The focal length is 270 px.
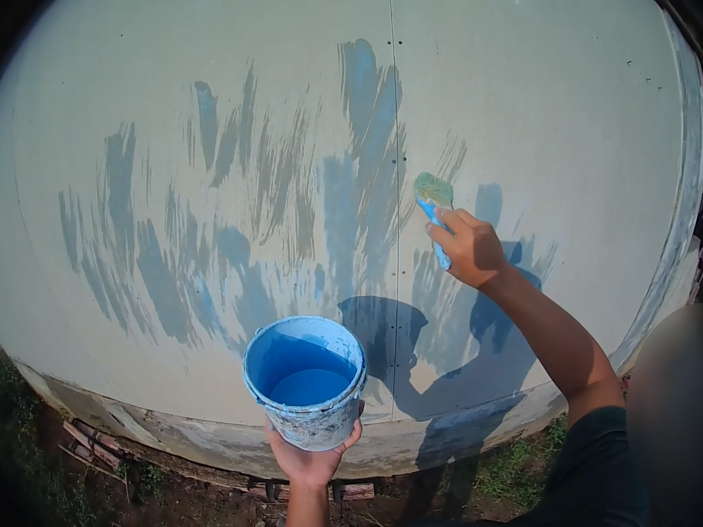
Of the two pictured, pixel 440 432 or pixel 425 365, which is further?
pixel 440 432

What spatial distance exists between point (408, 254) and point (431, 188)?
137 millimetres

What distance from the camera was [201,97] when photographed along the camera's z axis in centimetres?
34.7

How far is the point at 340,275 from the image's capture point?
52.2 centimetres

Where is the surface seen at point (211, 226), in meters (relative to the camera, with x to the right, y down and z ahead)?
(-0.265, -0.072, 0.459)

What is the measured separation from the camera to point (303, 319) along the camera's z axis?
0.381 meters

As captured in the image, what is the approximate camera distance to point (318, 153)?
0.414m

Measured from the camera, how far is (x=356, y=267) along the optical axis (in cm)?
51.5

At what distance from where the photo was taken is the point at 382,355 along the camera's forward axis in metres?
0.637

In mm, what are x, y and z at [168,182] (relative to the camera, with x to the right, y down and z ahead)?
(-348, -154, 410)

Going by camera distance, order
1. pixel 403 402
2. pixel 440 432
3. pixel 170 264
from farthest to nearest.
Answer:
pixel 440 432, pixel 403 402, pixel 170 264

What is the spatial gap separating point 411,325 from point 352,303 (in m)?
0.152

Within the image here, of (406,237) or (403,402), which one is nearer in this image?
(406,237)

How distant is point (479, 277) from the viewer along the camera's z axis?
1.111 ft

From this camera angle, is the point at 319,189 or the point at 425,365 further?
the point at 425,365

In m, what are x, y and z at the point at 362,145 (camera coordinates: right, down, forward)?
(0.016, -0.192, 0.412)

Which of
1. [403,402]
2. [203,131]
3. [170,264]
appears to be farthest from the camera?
[403,402]

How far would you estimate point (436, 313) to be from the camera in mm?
581

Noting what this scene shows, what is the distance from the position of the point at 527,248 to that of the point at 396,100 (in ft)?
1.370

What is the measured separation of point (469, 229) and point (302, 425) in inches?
12.63

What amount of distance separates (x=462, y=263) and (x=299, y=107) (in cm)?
34.0

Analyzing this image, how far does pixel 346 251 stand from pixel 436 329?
295 mm

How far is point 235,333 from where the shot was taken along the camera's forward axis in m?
0.587
